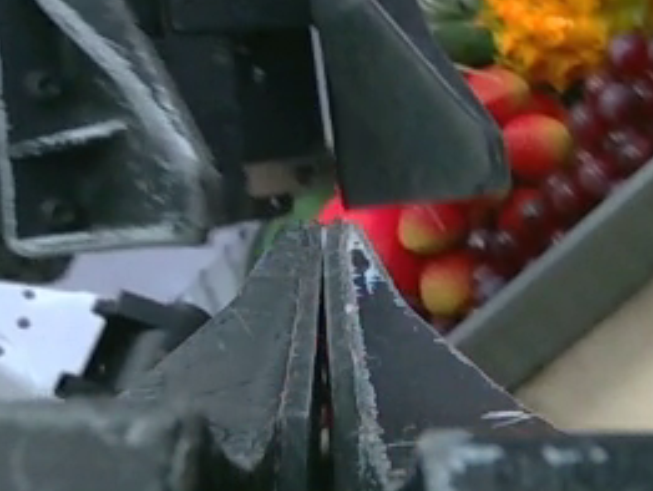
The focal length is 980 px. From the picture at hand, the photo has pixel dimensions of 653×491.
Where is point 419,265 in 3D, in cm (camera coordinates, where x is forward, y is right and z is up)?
(55.4, 5.2, -1.0)

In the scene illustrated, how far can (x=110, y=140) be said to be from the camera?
0.202 metres

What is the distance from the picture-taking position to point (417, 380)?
8.8 centimetres

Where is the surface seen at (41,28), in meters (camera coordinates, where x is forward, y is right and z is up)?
(0.223, -0.066, 0.050)

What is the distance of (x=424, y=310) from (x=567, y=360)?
0.288 feet

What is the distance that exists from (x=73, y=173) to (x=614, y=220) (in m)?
0.286

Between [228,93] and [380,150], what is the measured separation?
48mm

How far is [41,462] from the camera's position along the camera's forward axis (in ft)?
0.112

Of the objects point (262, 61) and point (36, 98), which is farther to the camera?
point (262, 61)

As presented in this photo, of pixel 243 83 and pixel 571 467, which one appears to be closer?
pixel 571 467

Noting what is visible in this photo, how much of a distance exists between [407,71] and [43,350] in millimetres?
332

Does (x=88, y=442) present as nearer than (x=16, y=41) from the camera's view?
Yes

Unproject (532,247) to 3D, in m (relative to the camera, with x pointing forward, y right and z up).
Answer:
(0.501, 0.104, 0.000)

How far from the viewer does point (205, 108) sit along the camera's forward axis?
247 mm

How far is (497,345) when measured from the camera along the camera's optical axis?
47.1cm

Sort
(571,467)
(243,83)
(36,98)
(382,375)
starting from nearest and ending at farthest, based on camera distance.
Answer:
(571,467) → (382,375) → (36,98) → (243,83)

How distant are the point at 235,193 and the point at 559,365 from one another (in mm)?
291

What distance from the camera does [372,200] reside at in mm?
234

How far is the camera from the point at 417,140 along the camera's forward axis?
0.211 m

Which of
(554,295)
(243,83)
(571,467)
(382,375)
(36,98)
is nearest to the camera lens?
(571,467)

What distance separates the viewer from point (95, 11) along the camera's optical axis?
19.8 cm

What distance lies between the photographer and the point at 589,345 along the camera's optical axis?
489mm

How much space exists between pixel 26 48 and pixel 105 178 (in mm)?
41
